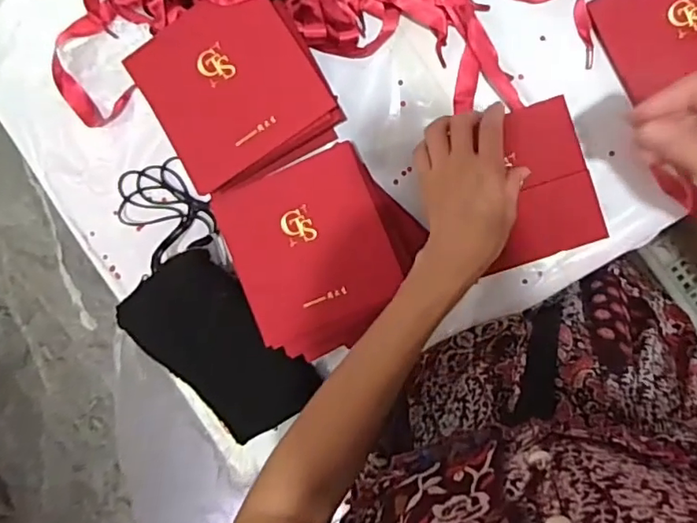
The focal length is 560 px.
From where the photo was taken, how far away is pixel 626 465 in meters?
0.32

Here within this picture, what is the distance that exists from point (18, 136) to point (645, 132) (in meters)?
0.59

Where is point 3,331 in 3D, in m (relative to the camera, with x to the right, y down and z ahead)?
(-0.922, 0.178, 1.645)

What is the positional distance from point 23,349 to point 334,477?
1492 mm

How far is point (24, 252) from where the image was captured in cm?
162.0

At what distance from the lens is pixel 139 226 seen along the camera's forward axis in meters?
0.59

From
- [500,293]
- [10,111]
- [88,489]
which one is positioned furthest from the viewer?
[88,489]

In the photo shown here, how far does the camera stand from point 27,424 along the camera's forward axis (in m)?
1.70

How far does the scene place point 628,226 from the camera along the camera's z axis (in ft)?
1.62

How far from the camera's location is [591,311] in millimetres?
511

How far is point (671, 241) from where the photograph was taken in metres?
0.89

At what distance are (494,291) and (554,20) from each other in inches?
10.04

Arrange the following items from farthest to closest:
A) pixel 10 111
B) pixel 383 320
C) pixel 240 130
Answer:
1. pixel 10 111
2. pixel 240 130
3. pixel 383 320

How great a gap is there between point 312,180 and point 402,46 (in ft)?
0.50

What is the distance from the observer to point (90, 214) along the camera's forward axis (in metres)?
0.61

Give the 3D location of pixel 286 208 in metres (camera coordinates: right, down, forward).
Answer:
(-0.053, -0.048, 0.495)

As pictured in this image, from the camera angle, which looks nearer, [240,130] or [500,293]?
[240,130]

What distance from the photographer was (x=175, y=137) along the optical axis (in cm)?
50.4

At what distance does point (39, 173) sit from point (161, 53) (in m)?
0.21

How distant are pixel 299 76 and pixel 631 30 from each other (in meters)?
0.29

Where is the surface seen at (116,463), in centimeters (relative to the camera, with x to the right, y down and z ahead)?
(-65.5, 56.7, 176.7)

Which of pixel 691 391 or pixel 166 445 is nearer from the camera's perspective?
pixel 691 391
